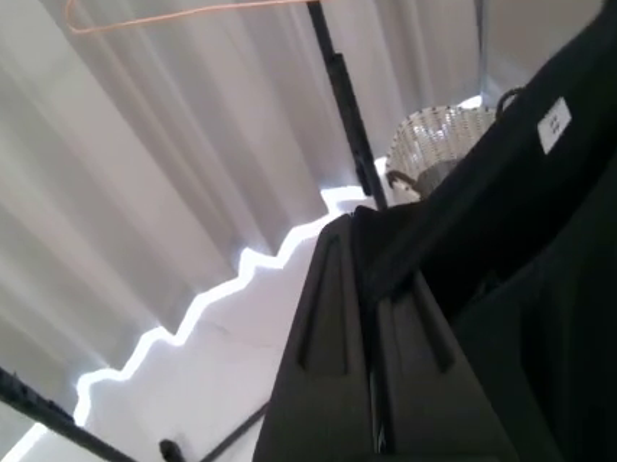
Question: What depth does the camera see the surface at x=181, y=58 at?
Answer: 47 in from the camera.

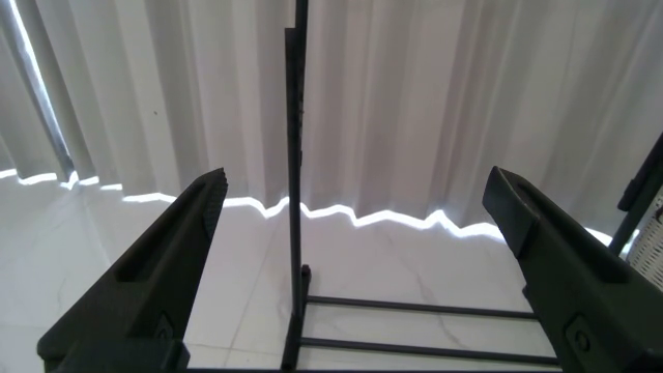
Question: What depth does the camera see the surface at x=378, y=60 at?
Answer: 44 in from the camera.

